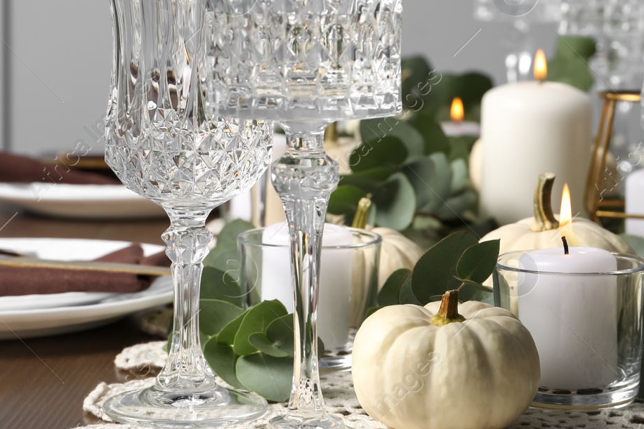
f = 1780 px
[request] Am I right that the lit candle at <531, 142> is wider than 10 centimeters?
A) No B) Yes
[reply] A
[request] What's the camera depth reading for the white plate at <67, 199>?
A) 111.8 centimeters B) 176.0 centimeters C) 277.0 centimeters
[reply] A
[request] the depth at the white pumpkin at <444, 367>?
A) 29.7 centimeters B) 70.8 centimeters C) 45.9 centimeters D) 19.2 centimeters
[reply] B
